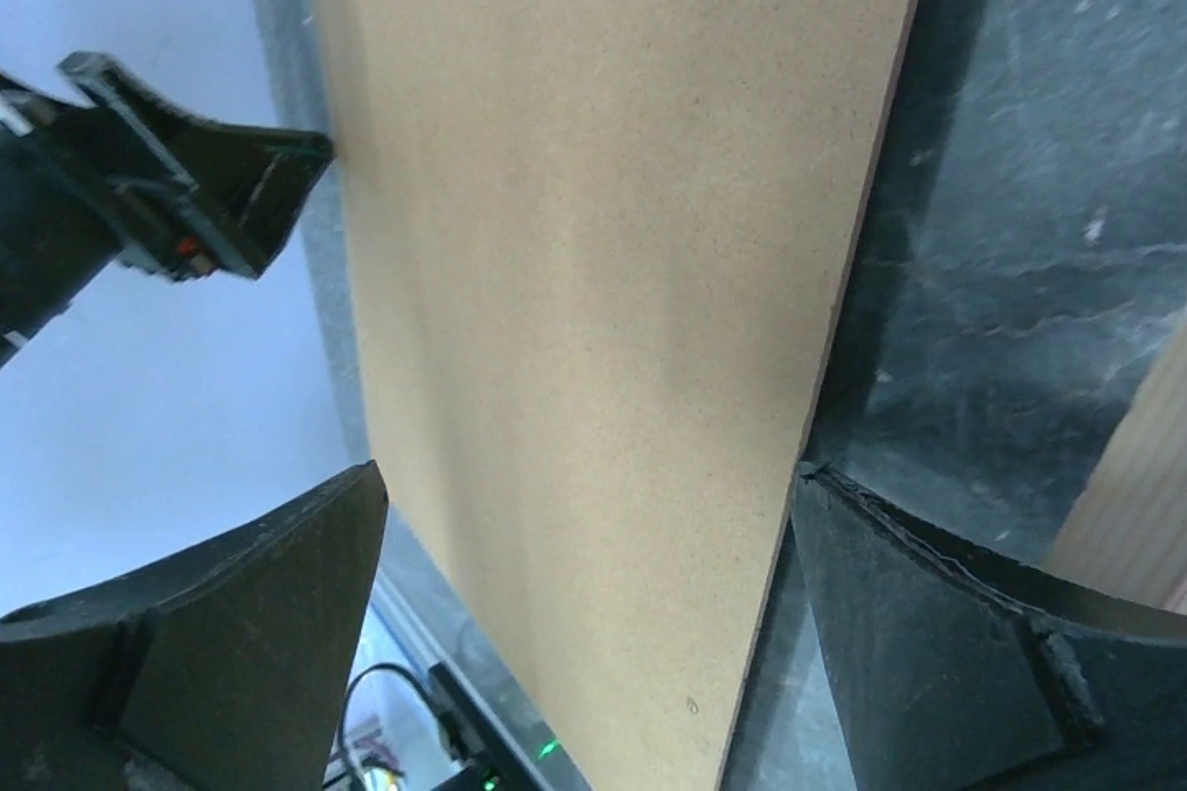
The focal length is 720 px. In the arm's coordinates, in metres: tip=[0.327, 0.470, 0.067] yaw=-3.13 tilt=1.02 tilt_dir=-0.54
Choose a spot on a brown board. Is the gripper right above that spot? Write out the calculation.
Brown board: pixel (607, 155)
Where the gripper would land: (744, 418)
Error right in the picture ≈ -0.054 m
Error up in the picture ≈ 0.058 m
Picture right, in the arm's axes = (cos(yaw), sin(yaw)) = (cos(-3.13), sin(-3.13)) = (-1.000, -0.012)
Picture up, in the arm's axes = (-sin(yaw), cos(yaw)) = (0.012, -1.000)
Move = error right × picture right + error up × picture up = -0.054 × (-1.000, -0.012) + 0.058 × (0.012, -1.000) = (0.055, -0.057) m
Target = tip + move = (0.327, 0.470) + (0.055, -0.057) = (0.382, 0.413) m
Distance to move = √(0.055² + (-0.057)²) = 0.079 m
Lined up (within 0.02 m)? 0.079 ≥ 0.02, so no
